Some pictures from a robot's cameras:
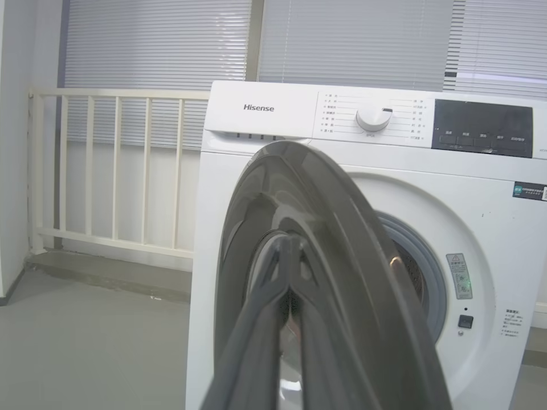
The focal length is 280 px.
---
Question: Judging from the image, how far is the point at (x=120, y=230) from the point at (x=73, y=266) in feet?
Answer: 1 foot.

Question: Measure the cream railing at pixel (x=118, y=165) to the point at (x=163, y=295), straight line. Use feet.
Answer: 2 feet.

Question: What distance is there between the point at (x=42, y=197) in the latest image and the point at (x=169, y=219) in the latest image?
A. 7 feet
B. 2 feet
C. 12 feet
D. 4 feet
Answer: B. 2 feet

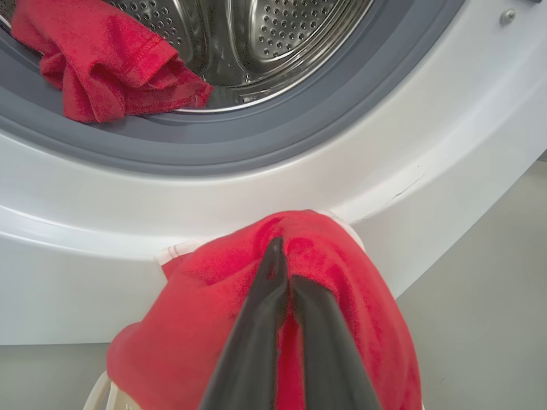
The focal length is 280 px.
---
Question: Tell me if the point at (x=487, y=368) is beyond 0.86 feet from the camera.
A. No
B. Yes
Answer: B. Yes

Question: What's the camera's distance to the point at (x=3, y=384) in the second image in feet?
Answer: 1 foot.

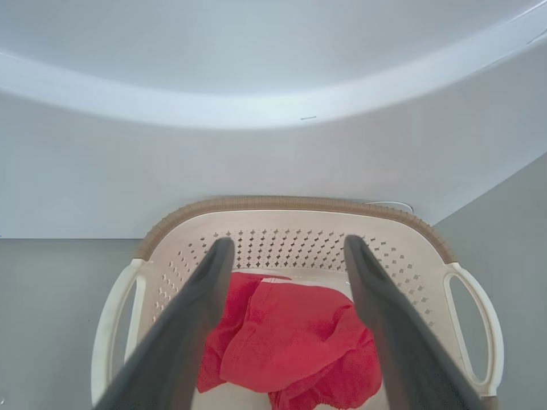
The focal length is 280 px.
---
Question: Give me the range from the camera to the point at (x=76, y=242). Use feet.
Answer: 1 foot.

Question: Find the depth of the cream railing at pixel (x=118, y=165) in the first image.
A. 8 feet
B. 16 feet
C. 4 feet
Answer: C. 4 feet

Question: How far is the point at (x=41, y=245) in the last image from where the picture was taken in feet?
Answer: 1 foot.

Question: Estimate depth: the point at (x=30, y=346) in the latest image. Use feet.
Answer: 1 foot.

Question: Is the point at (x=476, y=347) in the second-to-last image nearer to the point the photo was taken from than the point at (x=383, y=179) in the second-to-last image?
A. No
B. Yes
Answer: A. No

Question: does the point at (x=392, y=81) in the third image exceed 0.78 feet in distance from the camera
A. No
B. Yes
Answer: A. No

